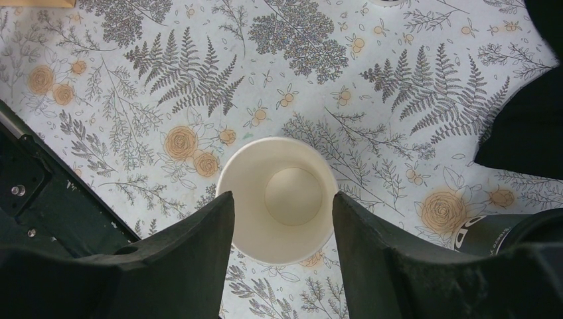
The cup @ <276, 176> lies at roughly 0.296 m from the camera.
